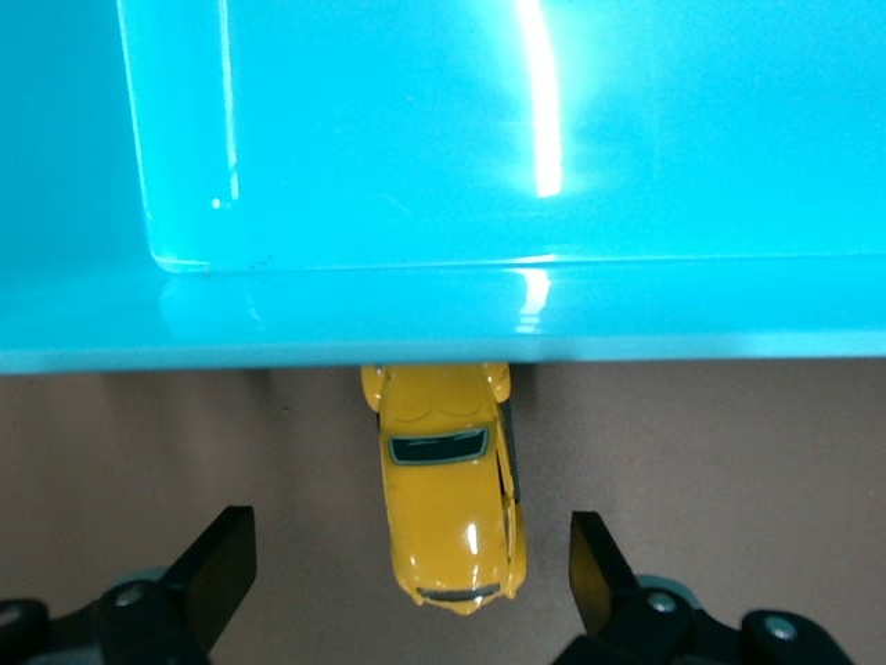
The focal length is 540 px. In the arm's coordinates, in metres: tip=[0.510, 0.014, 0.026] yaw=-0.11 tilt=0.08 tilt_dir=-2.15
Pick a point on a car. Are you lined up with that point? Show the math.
Car: at (446, 500)
Spot straight below the gripper: (413, 541)
Offset right in the image: about 0.011 m
Offset up in the image: about 0.014 m
Image right, in the arm's axes = (cos(yaw), sin(yaw)) = (cos(-0.11), sin(-0.11)) = (0.994, -0.110)
Image up, in the arm's axes = (-sin(yaw), cos(yaw)) = (0.110, 0.994)
Move = offset right * image right + offset up * image up = 0.011 * (0.994, -0.110) + 0.014 * (0.110, 0.994) = (0.012, 0.013) m
Target = tip + move = (0.510, 0.014) + (0.012, 0.013) = (0.522, 0.027) m
Distance to move = sqrt(0.012^2 + 0.013^2) = 0.018 m
Lined up (within 0.02 m)? 0.018 < 0.02, so yes
